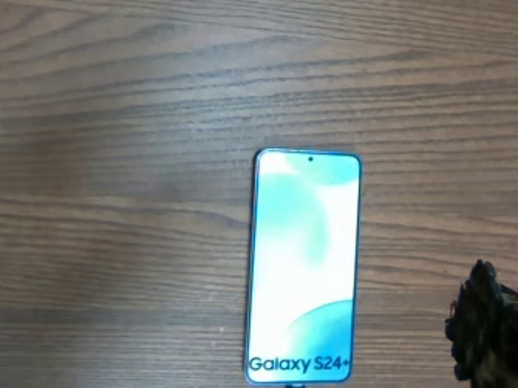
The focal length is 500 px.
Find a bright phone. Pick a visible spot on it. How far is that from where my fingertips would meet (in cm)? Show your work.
Where the fingertips would meet: pixel (220, 302), depth ~ 9.5 cm
Bright phone: pixel (308, 180), depth ~ 34.4 cm
Forward = object depth - fingertip depth = 34.4 - 9.5 = 24.9 cm
Right of the fingertips ~ 5.8 cm
Down from the fingertips ~ 0.4 cm
Straight-line distance = sqrt(forward**2 + right**2 + down**2) = sqrt(24.9**2 + 5.8**2 + 0.4**2) = 25.6 cm
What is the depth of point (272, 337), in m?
0.338
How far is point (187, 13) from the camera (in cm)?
34.2
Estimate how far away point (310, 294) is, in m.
0.343
